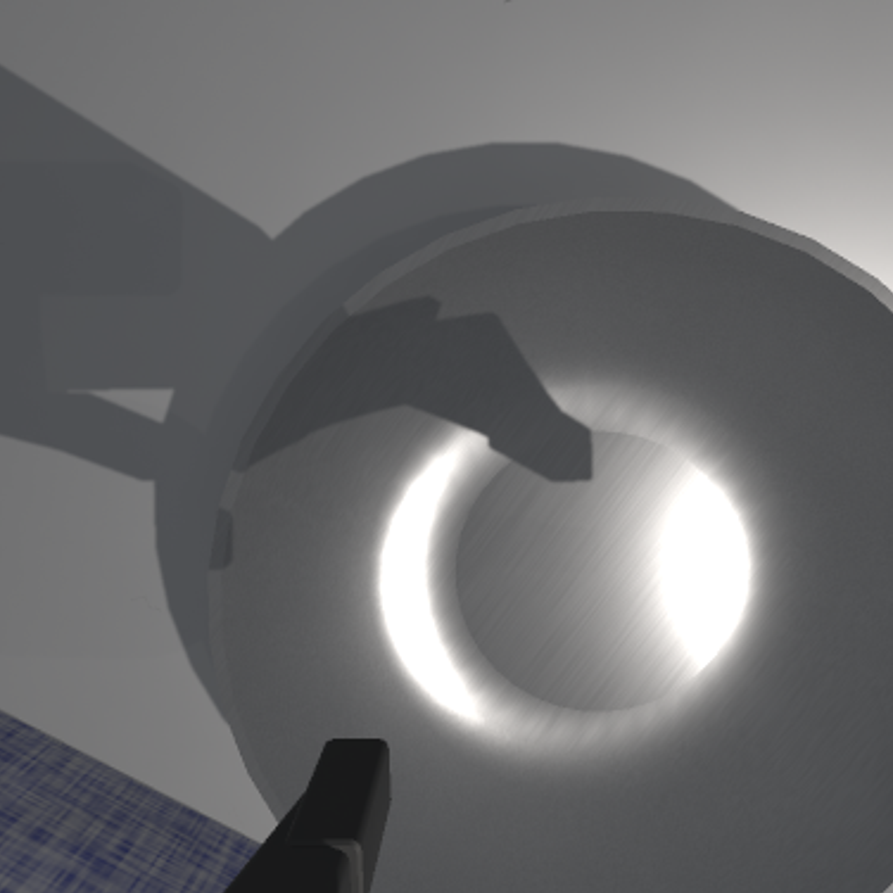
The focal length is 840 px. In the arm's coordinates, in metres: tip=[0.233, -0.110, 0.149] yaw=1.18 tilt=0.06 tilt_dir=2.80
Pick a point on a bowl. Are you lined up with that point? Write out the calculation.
Bowl: pixel (623, 590)
Where the gripper would land: (587, 585)
Gap right in the image ~ 0.010 m
Gap up in the image ~ -0.001 m
Image right, in the arm's axes = (cos(yaw), sin(yaw)) = (cos(1.18), sin(1.18)) = (0.381, 0.925)
Image up, in the arm's axes = (-sin(yaw), cos(yaw)) = (-0.925, 0.381)
Move = gap right * image right + gap up * image up = 0.010 * (0.381, 0.925) + (-0.001) * (-0.925, 0.381) = (0.005, 0.009) m
New position = tip + move = (0.233, -0.110) + (0.005, 0.009) = (0.238, -0.101) m
Distance to move = sqrt(0.005**2 + 0.009**2) = 0.010 m
Lined up (within 0.02 m)? 0.010 < 0.02, so yes
